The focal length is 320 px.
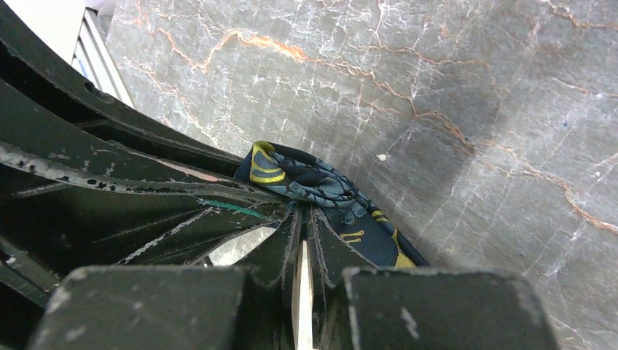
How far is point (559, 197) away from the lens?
0.114 metres

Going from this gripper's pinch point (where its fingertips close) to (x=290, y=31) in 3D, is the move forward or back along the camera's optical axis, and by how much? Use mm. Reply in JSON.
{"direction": "forward", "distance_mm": 46}

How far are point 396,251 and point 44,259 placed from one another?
127 millimetres

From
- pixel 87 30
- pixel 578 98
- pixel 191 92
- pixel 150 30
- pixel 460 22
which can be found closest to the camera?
pixel 578 98

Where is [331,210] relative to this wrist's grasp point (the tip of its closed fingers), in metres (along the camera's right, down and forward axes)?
(0.013, -0.001, -0.001)

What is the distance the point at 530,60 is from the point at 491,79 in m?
0.014

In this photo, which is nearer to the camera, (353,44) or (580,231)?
(580,231)

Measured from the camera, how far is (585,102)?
0.359ft

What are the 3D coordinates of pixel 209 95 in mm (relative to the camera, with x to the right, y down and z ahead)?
(-78, -64, 249)

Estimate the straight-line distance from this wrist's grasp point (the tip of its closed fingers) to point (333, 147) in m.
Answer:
0.045

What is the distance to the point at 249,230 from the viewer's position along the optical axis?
14.0 cm

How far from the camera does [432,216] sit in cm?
14.3

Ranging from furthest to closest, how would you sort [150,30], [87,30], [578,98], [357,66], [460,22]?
[87,30] > [150,30] > [357,66] > [460,22] > [578,98]

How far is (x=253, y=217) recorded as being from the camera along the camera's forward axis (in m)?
0.136

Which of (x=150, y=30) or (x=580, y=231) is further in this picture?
(x=150, y=30)

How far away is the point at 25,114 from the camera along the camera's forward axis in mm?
69

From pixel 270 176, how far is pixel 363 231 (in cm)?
5.5

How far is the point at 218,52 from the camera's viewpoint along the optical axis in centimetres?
24.2

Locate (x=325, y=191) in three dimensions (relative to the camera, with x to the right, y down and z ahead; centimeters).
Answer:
(0.8, 0.7, 14.4)

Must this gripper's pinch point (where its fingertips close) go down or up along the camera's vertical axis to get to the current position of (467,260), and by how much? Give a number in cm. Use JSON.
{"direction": "down", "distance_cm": 1.9}

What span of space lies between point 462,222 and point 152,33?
0.323 meters

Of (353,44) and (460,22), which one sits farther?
(353,44)

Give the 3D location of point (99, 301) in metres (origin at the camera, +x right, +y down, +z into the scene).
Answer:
(-0.022, 0.013, 0.032)

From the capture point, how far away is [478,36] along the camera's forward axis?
5.11 inches

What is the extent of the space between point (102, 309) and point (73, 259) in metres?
0.082

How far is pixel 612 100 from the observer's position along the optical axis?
105mm

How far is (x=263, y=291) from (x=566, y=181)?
0.123 metres
